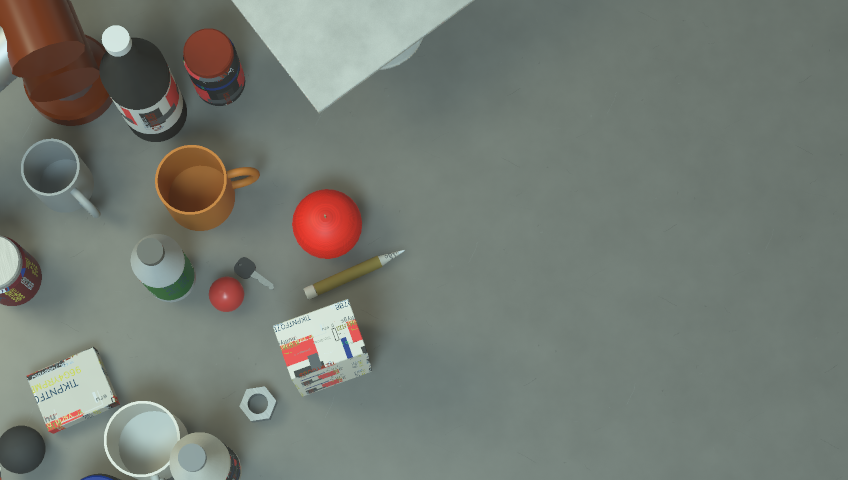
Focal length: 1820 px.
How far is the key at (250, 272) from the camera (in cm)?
223.4
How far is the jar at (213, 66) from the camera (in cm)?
217.7
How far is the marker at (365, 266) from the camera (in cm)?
221.1
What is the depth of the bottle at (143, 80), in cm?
207.6
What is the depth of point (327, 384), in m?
2.17
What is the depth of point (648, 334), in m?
2.21
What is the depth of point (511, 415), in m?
2.19
